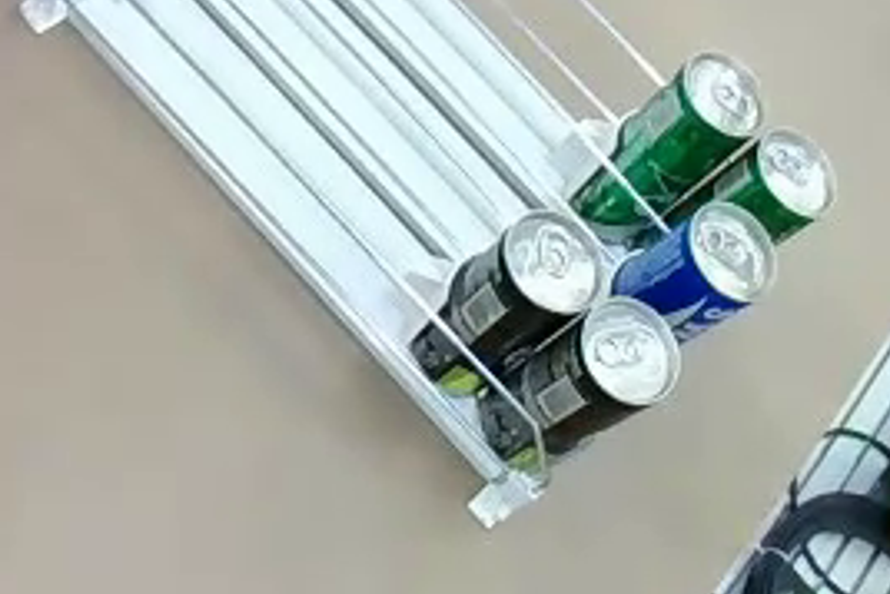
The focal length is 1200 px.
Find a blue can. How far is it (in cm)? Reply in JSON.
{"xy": [715, 260], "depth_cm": 55.6}
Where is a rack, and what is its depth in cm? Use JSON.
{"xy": [264, 11], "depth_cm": 68.5}
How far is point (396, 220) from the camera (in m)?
0.665
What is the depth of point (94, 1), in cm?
64.7
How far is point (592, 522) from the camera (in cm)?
65.2
